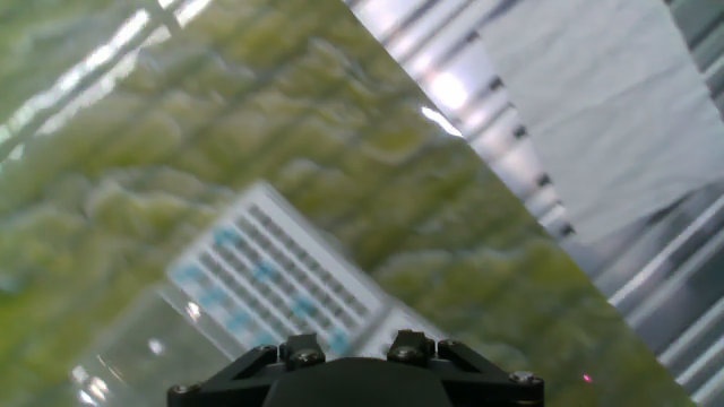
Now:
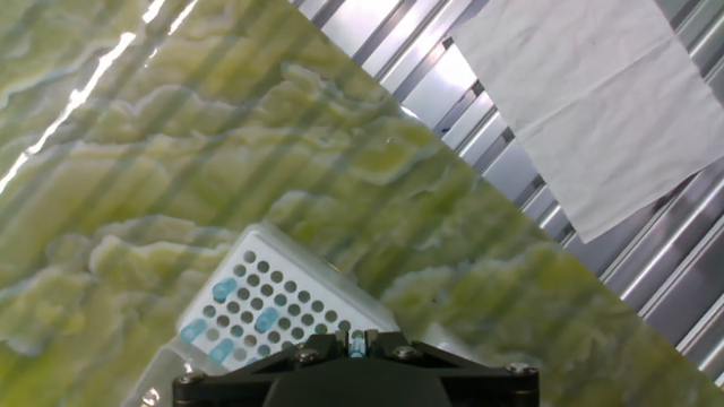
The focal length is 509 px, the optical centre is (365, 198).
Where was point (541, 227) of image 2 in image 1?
[541, 224]
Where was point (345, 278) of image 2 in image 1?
[341, 250]
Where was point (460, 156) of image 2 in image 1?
[472, 147]
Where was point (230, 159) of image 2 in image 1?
[244, 122]
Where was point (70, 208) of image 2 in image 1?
[78, 150]
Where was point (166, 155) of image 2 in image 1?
[182, 112]
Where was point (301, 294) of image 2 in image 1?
[302, 258]
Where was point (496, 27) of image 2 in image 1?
[519, 25]
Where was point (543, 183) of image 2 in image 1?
[549, 182]
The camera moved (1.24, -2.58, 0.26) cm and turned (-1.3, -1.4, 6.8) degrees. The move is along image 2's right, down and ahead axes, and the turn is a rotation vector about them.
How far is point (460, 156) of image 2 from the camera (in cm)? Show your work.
Match in image 1: (472, 147)
Lens distortion: small
With the camera's turn undone = (472, 147) rotated by (1.3, 1.4, -6.8) degrees = (478, 122)
Shift in y = 122 - 156 = -34 px
Pixels from centre = 122 - 198 = -76 px
Depth = (focal length · move down - pixels from centre · move ahead) / shift = (509 · (-2.58) - (-76) · 0.26) / (-34) = (-1313.22 - (-19.76)) / (-34) = -1293.46 / (-34) = 38.0 cm
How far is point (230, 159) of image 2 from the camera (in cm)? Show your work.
Match in image 1: (244, 122)
Lens distortion: small
With the camera's turn undone = (244, 122) rotated by (1.3, 1.4, -6.8) degrees = (248, 125)
Shift in y = 125 - 159 = -34 px
Pixels from centre = 125 - 198 = -73 px
Depth = (focal length · move down - pixels from centre · move ahead) / shift = (509 · (-2.58) - (-73) · 0.26) / (-34) = (-1313.22 - (-18.98)) / (-34) = -1294.24 / (-34) = 38.1 cm
